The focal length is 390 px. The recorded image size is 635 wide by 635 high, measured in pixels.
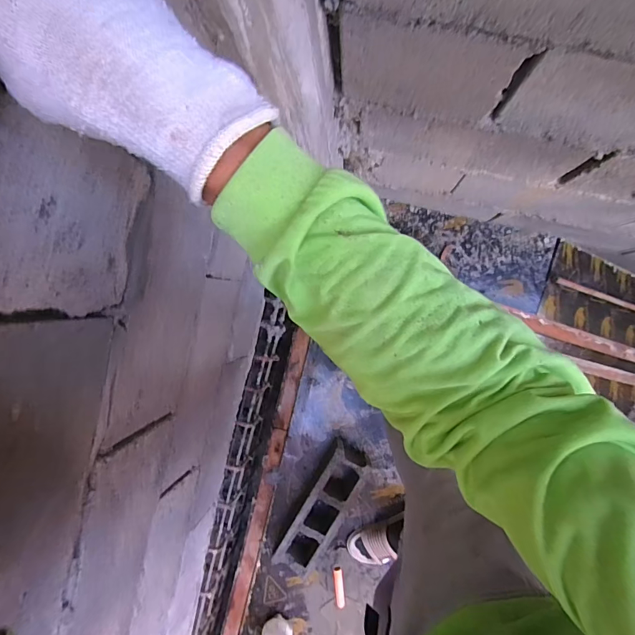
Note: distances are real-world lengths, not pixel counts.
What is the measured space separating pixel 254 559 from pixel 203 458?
1.855 feet

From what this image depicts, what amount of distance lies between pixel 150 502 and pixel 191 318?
0.32 meters

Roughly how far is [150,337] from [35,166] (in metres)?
0.27

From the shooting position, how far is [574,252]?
118.2 centimetres

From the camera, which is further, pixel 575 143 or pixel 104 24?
pixel 575 143

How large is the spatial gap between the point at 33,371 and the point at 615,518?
417mm

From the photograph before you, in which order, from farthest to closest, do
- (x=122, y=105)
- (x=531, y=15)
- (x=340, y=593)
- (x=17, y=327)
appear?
(x=340, y=593) → (x=531, y=15) → (x=17, y=327) → (x=122, y=105)

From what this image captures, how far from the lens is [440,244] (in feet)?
3.85

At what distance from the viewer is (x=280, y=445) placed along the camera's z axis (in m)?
1.23

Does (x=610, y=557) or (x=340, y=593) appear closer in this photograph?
(x=610, y=557)

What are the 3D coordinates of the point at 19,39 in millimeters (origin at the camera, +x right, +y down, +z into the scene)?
(-121, -113, 160)

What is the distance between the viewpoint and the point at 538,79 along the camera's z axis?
499 millimetres

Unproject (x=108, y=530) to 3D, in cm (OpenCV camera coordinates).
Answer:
(-28.3, 28.9, 53.4)

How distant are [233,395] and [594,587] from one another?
902mm

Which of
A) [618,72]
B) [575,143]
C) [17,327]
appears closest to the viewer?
[17,327]

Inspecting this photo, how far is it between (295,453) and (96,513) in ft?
2.58

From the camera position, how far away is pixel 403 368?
0.707 ft

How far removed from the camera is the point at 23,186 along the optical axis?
29.3 cm

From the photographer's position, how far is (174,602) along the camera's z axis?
897 mm

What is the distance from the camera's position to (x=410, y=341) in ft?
0.68

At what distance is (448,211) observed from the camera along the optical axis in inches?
45.95

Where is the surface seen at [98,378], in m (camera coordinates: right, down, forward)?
(-0.243, 0.068, 0.438)

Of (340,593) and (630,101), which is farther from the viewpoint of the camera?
(340,593)
